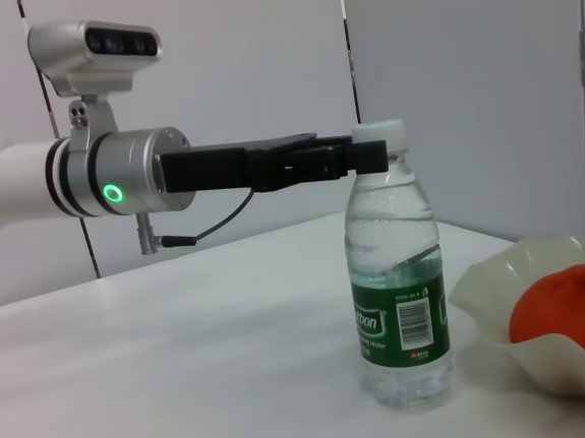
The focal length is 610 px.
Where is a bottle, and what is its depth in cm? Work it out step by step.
Location: (392, 233)
Edge pixels: (376, 123), (414, 408)
Apparent size = sqrt((414 - 376)**2 + (408 - 123)**2) = 288 px
Actual size ~ 17.5 cm
Distance from the camera = focal length * actual size / apparent size = 610 * 17.5 / 288 = 37.1 cm
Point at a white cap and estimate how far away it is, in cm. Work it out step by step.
Location: (390, 131)
Edge pixels: (353, 141), (405, 134)
Apparent size = sqrt((405 - 353)**2 + (141 - 134)**2) = 52 px
Actual size ~ 3.0 cm
Distance from the camera = focal length * actual size / apparent size = 610 * 3.0 / 52 = 35.2 cm
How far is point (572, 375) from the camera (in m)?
0.354
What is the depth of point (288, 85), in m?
0.847
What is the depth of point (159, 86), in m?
0.786
